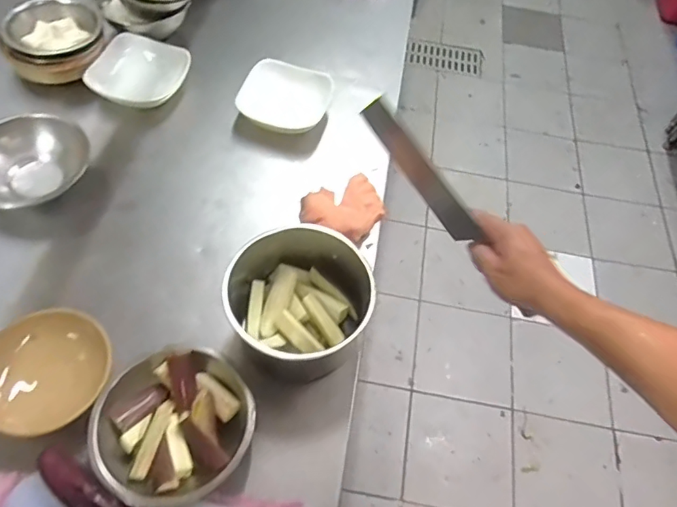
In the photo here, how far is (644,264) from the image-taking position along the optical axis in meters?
1.771

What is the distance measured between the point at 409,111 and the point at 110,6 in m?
1.346

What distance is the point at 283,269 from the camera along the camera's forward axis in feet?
2.275

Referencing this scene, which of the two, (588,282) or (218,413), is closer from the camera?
(218,413)

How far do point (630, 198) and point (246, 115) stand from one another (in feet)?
5.299

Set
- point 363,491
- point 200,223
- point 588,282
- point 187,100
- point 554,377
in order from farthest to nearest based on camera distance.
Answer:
point 588,282 → point 554,377 → point 363,491 → point 187,100 → point 200,223

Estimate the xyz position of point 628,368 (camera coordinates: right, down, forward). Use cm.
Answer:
(28.2, 11.2, 49.7)

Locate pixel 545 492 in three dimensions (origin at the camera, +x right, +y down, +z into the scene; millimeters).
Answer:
(561, 648, 1382)

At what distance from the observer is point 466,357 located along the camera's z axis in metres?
1.542

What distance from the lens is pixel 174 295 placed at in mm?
703

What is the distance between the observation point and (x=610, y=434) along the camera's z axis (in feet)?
4.786

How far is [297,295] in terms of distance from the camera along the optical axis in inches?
27.35

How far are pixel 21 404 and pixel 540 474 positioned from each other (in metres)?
1.304

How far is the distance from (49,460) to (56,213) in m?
0.393

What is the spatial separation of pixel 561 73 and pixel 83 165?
7.328 feet

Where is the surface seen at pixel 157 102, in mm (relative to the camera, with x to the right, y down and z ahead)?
(-309, -259, 875)

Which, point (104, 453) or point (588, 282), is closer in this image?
point (104, 453)

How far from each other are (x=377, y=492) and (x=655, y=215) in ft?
4.658

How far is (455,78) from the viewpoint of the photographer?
2.259 meters

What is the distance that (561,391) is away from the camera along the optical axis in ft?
4.889

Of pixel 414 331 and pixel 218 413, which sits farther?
pixel 414 331

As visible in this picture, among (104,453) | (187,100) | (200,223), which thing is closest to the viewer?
(104,453)

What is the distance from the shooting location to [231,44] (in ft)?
3.325
